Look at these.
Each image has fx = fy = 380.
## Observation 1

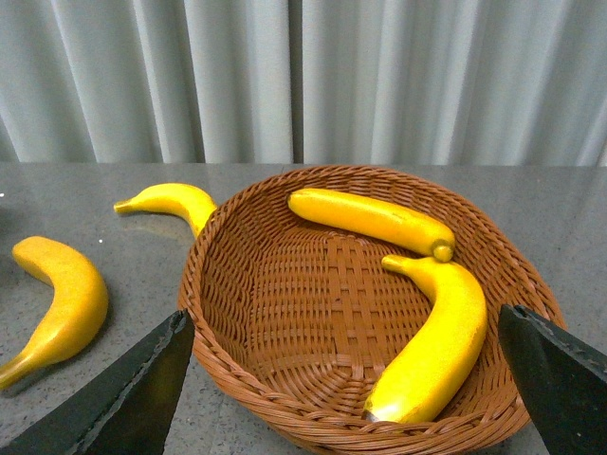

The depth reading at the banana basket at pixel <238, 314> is 30.0 centimetres.
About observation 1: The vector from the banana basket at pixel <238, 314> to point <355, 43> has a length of 47.2 centimetres.
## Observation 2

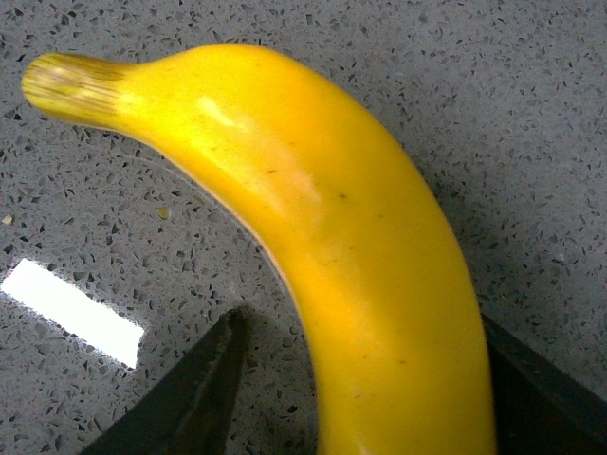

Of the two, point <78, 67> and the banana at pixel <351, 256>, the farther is point <78, 67>.
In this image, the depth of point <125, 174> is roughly 10.3 centimetres.
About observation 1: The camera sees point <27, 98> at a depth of 60.9 centimetres.
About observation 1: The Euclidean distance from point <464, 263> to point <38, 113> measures 69.2 centimetres.
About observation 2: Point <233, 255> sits 10.4 centimetres from the camera.
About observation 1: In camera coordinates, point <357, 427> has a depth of 17.2 centimetres.
